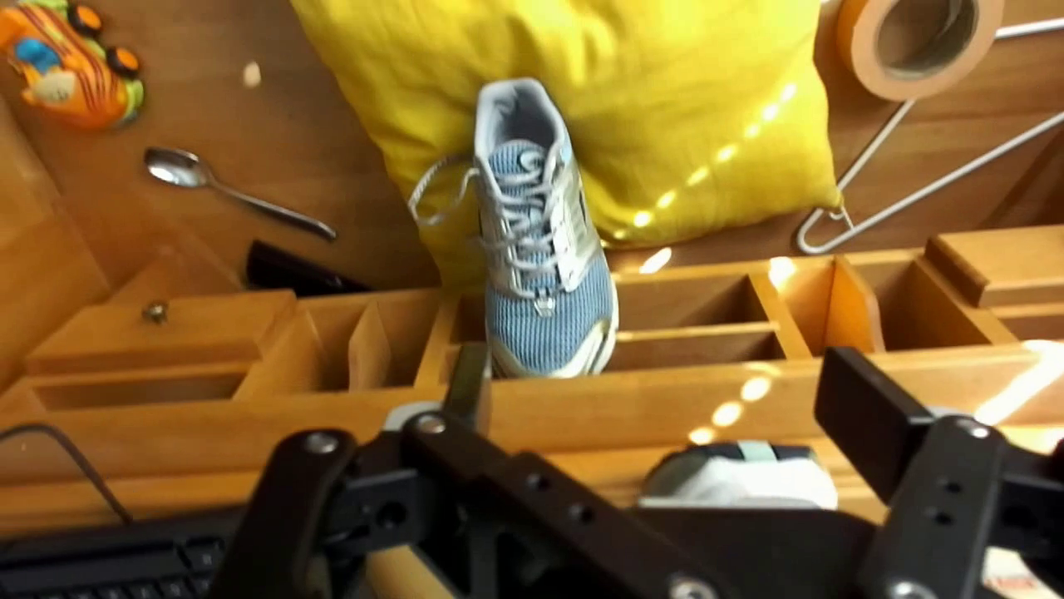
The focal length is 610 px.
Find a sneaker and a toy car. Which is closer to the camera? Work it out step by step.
Sneaker: pixel (552, 292), depth: about 43.3 cm
Toy car: pixel (79, 73), depth: about 56.4 cm
Depths: 43.3 < 56.4
Closer to the camera: sneaker
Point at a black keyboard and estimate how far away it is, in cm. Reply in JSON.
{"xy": [145, 560], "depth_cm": 31.3}
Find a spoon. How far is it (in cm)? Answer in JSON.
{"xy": [179, 167], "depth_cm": 65.4}
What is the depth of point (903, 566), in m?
0.072
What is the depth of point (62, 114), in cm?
58.1
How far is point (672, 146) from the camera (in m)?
0.518
